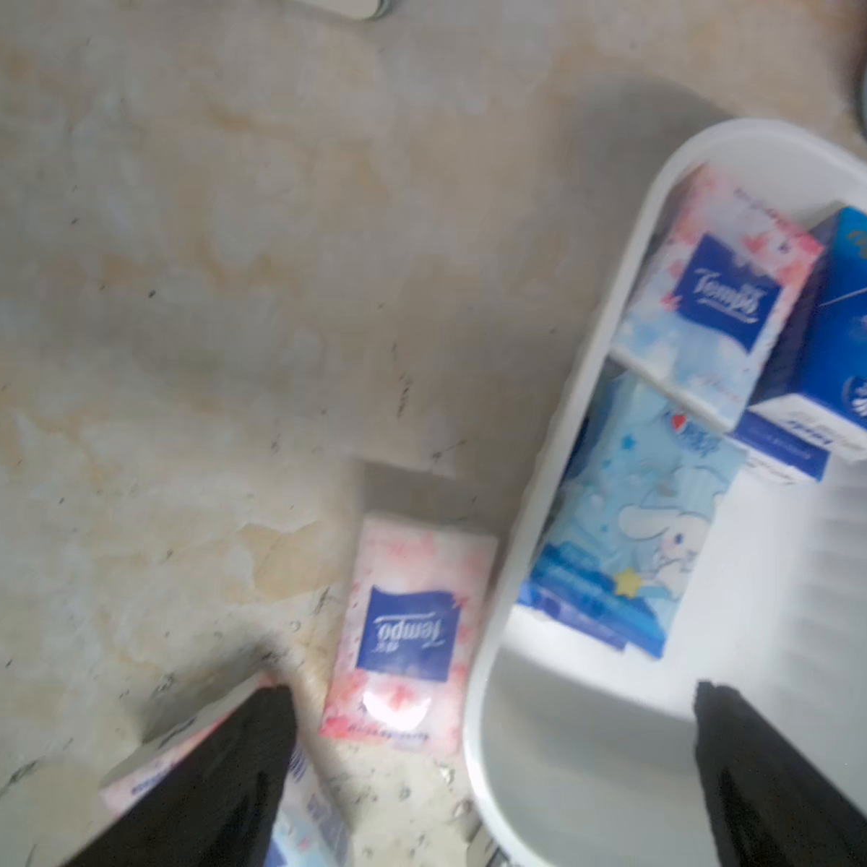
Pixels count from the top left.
Along the viewing direction, how far away is the white plastic rounded tub at (840, 573)?
(A) 0.125 meters
(B) 0.219 meters
(C) 0.040 meters
(D) 0.071 meters
-> B
What's the approach-axis offset to the blue packet at (652, 467) from the fingertips?
(A) 0.072 meters
(B) 0.043 meters
-> A
I need to know whether the pink-and-white packet at (412, 627) is less than 0.04 meters from the hand's fingertips.
(A) No
(B) Yes
-> A
left or right for the blue packet at (652, 467)
(A) left
(B) right
-> B
Where's the white plastic rounded tub at (840, 573) relative to the claw, left or right?
(A) right
(B) left
-> A
How far is the blue packet at (652, 467) from the tool's pointing line, up or down, in the wrist camera image? (Unit: m)
-> 0.009 meters up.
